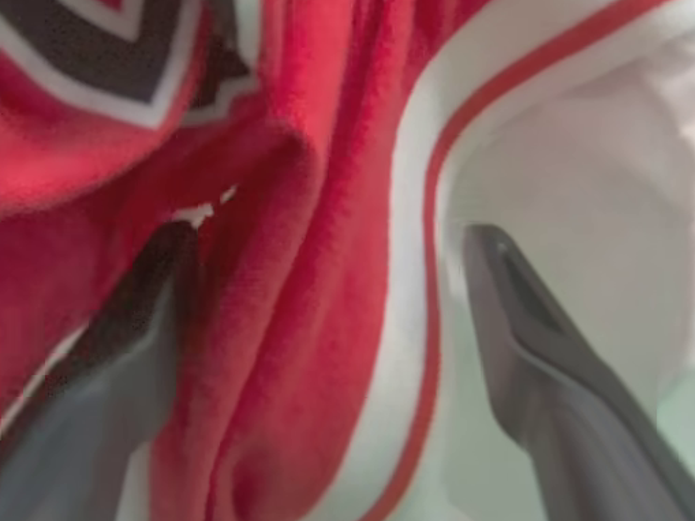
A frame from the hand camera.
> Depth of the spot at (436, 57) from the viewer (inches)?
Close to 3.8 inches.
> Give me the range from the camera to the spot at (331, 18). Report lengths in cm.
Around 7.8 centimeters.
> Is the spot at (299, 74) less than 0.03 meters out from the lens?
no
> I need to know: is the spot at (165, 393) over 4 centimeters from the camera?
yes
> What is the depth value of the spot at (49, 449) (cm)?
Looks like 6.9 centimeters.
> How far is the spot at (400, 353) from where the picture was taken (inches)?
Its depth is about 4.1 inches.
